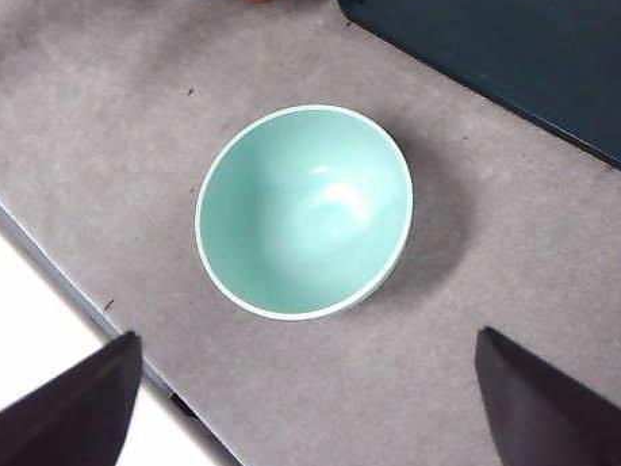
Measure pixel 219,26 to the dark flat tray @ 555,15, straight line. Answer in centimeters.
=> About 23.0 centimeters
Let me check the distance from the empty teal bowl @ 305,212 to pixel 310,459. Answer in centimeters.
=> About 14.2 centimeters
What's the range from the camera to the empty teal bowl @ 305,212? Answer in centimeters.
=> About 38.1 centimeters
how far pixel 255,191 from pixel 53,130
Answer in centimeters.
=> About 18.9 centimeters
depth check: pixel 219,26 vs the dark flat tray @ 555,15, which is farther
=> Pixel 219,26
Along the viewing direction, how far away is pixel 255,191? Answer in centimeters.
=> About 37.6 centimeters
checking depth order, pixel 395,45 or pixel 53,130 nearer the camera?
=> Pixel 395,45
